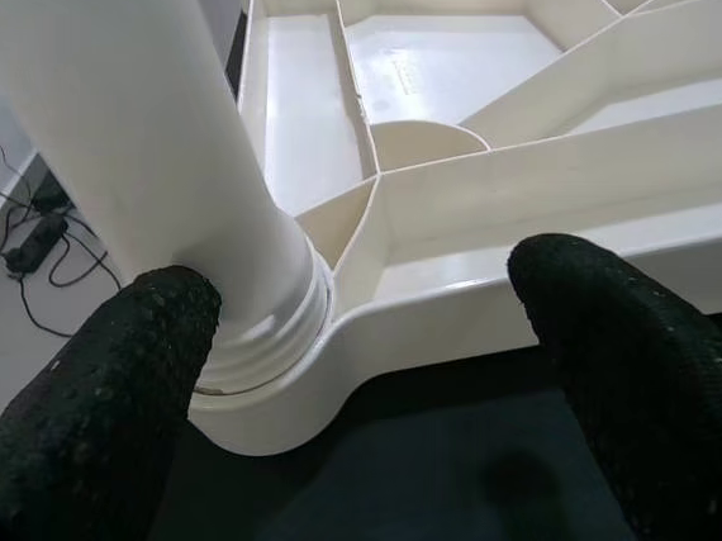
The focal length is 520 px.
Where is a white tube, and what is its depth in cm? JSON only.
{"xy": [85, 22], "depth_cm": 7.2}
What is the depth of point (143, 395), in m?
0.067
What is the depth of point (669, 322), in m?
0.066
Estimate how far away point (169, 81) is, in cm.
8.1
